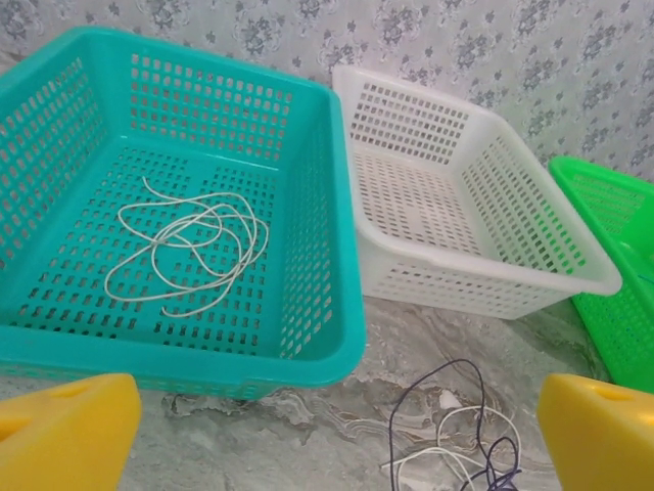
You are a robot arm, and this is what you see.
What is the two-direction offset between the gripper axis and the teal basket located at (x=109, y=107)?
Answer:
Left: 9.4 inches / up: 0.9 inches.
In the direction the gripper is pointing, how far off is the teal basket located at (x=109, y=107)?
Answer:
Approximately 14.4 inches.
